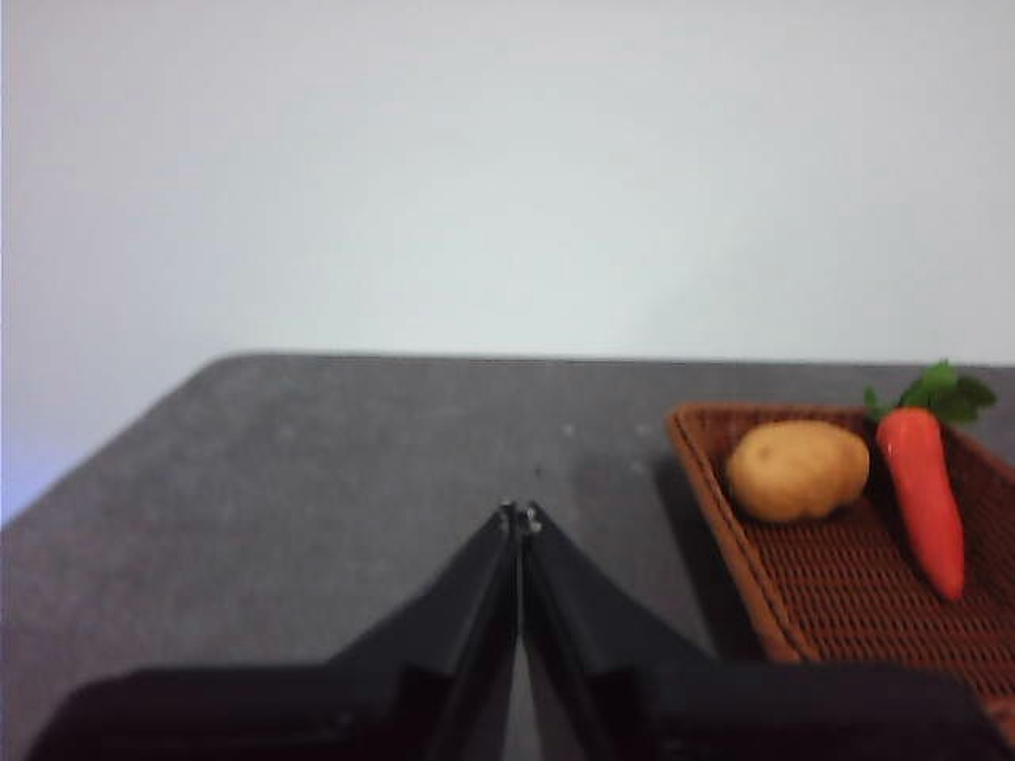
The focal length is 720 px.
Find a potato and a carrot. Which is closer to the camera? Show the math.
Potato: at (795, 468), depth ≈ 43.8 cm
Carrot: at (942, 395), depth ≈ 48.3 cm
Depths: 43.8 < 48.3
Answer: potato
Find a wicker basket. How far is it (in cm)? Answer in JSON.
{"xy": [833, 590], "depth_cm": 40.4}
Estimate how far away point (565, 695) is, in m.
0.09
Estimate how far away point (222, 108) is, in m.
0.69
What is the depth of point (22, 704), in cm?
32.4
